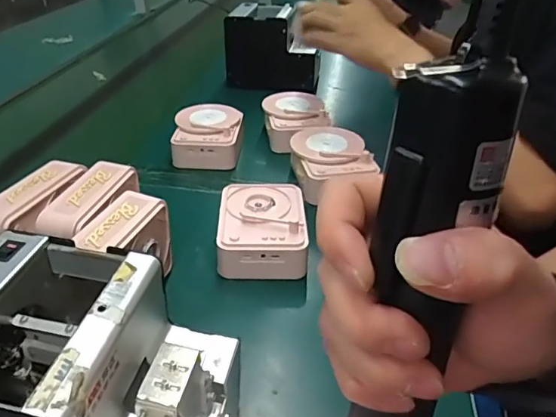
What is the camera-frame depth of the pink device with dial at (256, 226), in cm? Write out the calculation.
Edge pixels: (261, 183), (261, 280)
Real span across the line of sight ~ 11.2 cm
Apparent span = 280 - 183 = 97 px
Focal length ~ 480 px
Depth = focal length * real span / apparent span = 480 * 11.2 / 97 = 55.4 cm
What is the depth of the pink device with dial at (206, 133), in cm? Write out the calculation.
Edge pixels: (170, 139), (241, 138)
Real span across the line of sight ~ 11.2 cm
Apparent span = sqrt((241 - 170)**2 + (139 - 138)**2) = 71 px
Depth = focal length * real span / apparent span = 480 * 11.2 / 71 = 75.7 cm
